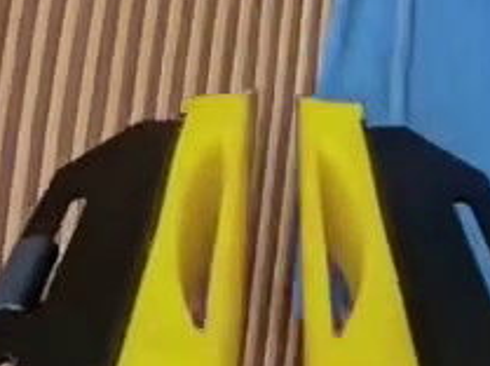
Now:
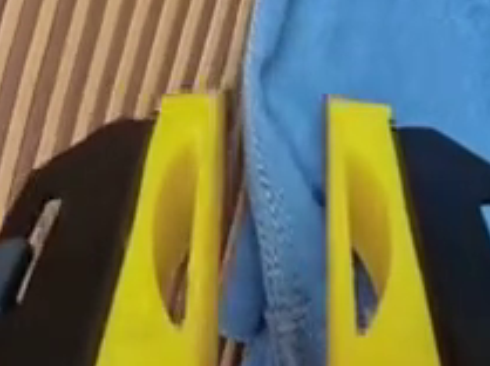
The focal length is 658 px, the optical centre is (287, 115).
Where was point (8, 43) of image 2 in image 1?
[66, 64]
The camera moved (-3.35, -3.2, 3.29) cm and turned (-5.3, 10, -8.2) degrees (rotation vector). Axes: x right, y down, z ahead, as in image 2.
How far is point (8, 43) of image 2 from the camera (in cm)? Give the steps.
In image 1: (66, 64)
Lens distortion: too large to triangulate
Depth ≈ 17.3 cm
